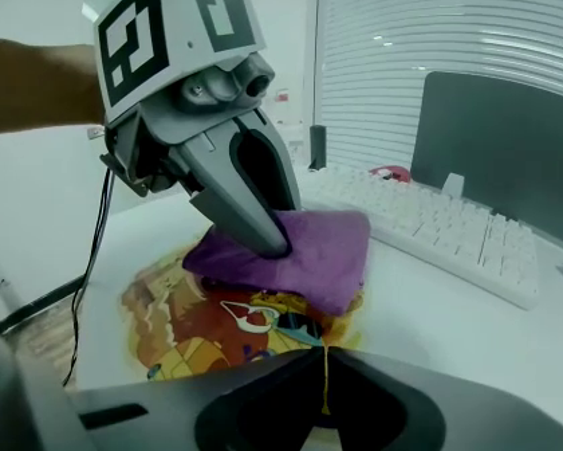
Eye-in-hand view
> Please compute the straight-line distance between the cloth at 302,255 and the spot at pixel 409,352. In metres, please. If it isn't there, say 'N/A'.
0.099 m
